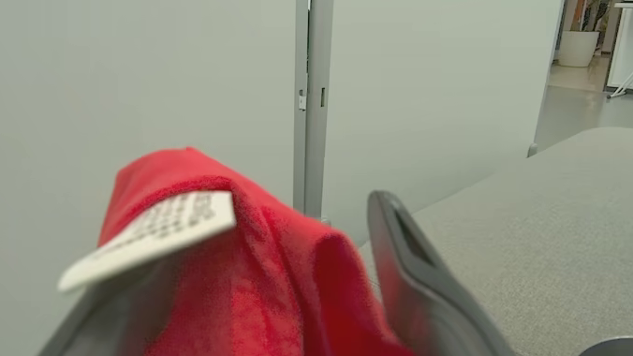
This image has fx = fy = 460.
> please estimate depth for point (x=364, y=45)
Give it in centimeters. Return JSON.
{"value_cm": 87}
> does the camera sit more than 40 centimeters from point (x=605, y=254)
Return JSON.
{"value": true}
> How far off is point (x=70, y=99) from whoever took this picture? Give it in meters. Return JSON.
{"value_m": 0.52}
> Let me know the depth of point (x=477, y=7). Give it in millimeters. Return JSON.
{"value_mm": 1105}
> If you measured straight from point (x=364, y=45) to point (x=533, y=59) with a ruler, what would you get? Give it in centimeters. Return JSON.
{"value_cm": 76}
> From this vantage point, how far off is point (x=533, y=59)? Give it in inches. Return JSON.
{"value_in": 55}
